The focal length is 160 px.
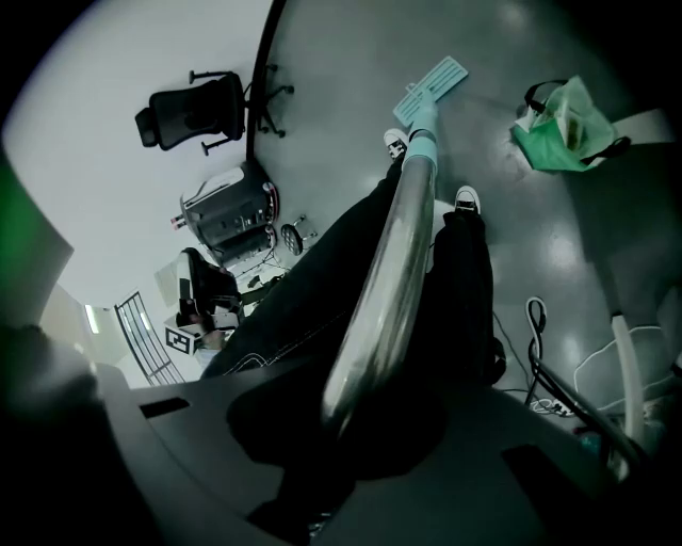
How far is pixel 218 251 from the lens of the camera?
2.01 m

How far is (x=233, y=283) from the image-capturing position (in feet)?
0.96

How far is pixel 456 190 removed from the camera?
533mm

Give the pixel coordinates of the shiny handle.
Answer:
(389, 287)

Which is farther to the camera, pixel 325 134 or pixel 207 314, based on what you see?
pixel 325 134

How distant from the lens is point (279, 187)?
5.261ft

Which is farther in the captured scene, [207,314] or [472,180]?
[472,180]

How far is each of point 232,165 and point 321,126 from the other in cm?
153.4

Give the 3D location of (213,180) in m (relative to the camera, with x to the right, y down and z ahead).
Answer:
(-1.475, -1.086, 1.421)

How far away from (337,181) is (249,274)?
2.36 meters

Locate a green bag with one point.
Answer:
(563, 125)

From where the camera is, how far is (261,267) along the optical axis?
108.05 inches

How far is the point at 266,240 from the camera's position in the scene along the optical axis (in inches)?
101.12

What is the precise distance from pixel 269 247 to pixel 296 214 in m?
1.39

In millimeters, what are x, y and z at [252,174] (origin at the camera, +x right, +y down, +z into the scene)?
(-1068, -1203, 1610)

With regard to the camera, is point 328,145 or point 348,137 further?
point 328,145

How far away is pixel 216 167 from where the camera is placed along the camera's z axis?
1.46 meters

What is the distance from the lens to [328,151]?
90.4 cm

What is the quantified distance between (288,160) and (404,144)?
3.728 ft
